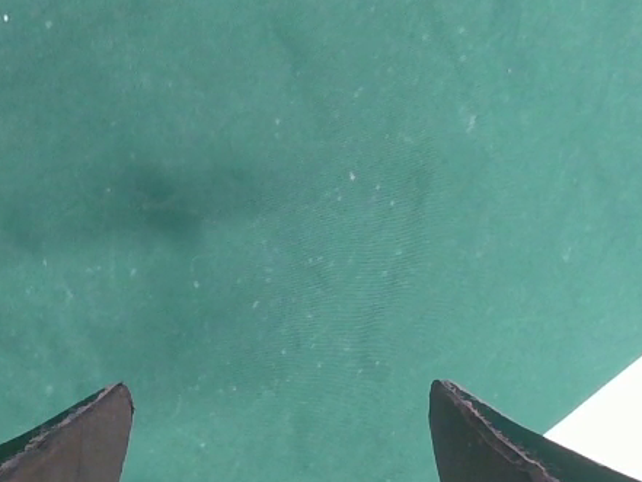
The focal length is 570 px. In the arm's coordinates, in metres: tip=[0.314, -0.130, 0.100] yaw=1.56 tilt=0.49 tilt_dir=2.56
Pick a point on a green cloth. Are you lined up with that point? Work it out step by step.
Green cloth: at (275, 185)
Going straight down, the gripper lands at: (228, 268)
Gap right in the picture ≈ 0.020 m
Gap up in the picture ≈ 0.031 m
Picture right, in the arm's axes = (cos(yaw), sin(yaw)) = (cos(1.56), sin(1.56)) = (0.011, 1.000)
Picture up, in the arm's axes = (-sin(yaw), cos(yaw)) = (-1.000, 0.011)
Move = gap right · picture right + gap up · picture up = 0.020 · (0.011, 1.000) + 0.031 · (-1.000, 0.011) = (-0.031, 0.020) m
New position = tip + move = (0.314, -0.130) + (-0.031, 0.020) = (0.283, -0.110) m
Length of the move = √((-0.031)² + 0.020²) = 0.037 m
Lined up (within 0.02 m)? 0.037 ≥ 0.02, so no
